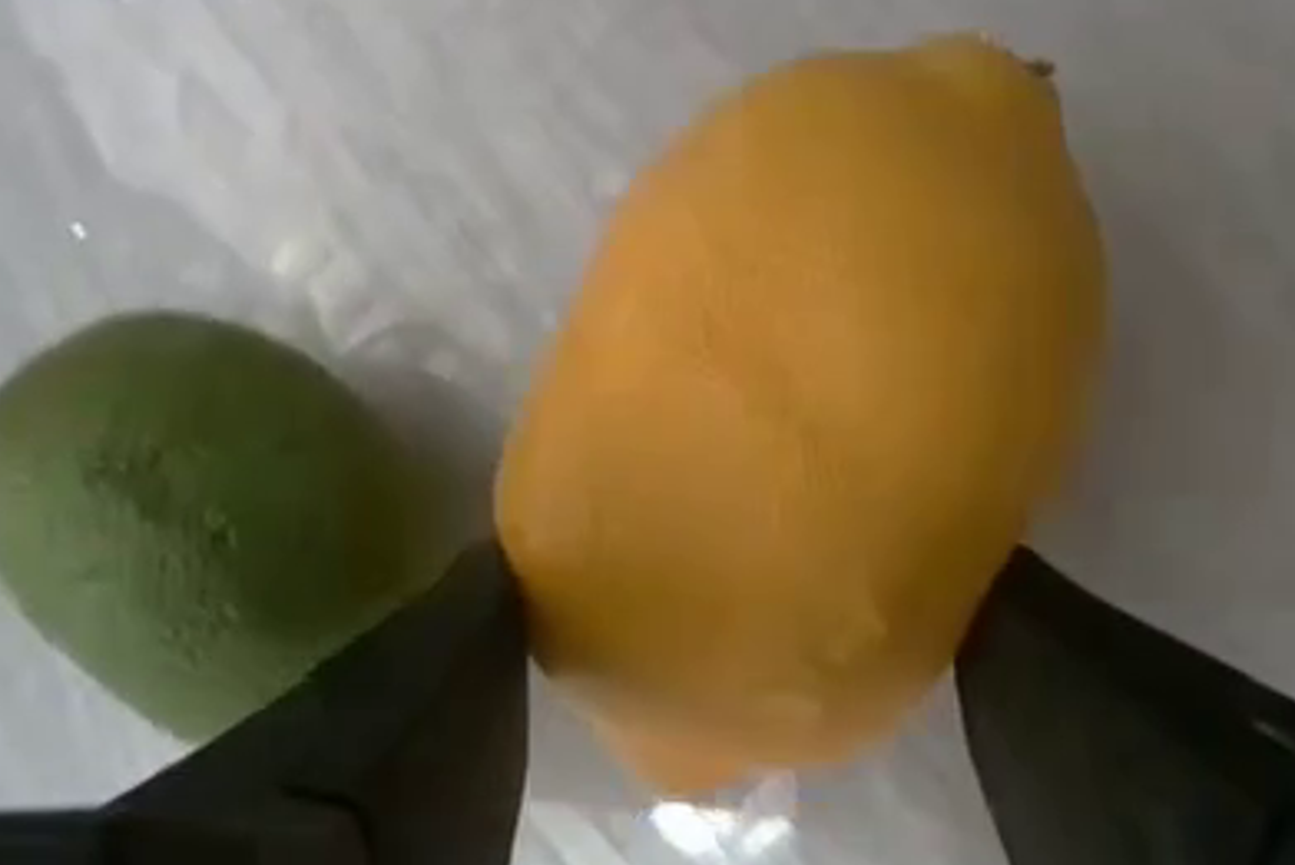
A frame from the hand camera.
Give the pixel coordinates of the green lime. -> column 173, row 525
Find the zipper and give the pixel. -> No zipper in view.
